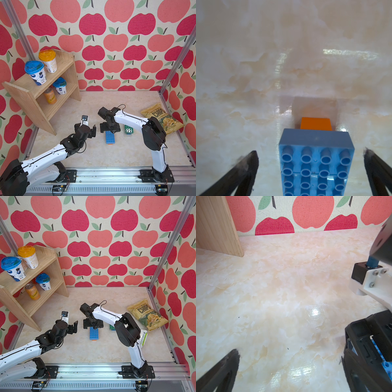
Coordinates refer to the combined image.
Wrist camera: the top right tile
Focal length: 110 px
[request] How far is the blue lego near (315, 163) displaced sideways from the gripper fingers?
[reply] right 5 mm
